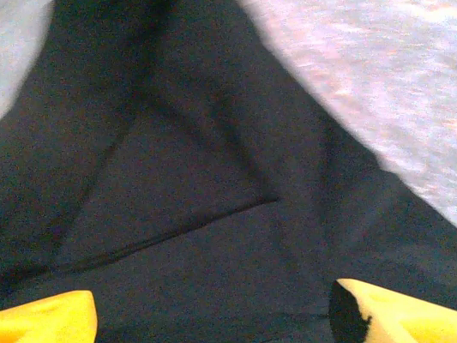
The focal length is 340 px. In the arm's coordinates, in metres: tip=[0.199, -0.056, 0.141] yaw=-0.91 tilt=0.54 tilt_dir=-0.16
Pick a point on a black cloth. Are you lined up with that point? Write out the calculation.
Black cloth: at (162, 173)
Going straight down, the gripper lands at: (128, 212)
Offset right in the image ≈ 0.023 m
Offset up in the image ≈ 0.024 m
Image right, in the arm's axes = (cos(yaw), sin(yaw)) = (cos(-0.91), sin(-0.91)) = (0.614, -0.790)
Image up, in the arm's axes = (-sin(yaw), cos(yaw)) = (0.790, 0.614)
Move = offset right · image right + offset up · image up = 0.023 · (0.614, -0.790) + 0.024 · (0.790, 0.614) = (0.033, -0.003) m
Target = tip + move = (0.199, -0.056) + (0.033, -0.003) = (0.232, -0.059) m
Distance to move = √(0.033² + (-0.003)²) = 0.033 m
Lined up (within 0.02 m)? 0.033 ≥ 0.02, so no
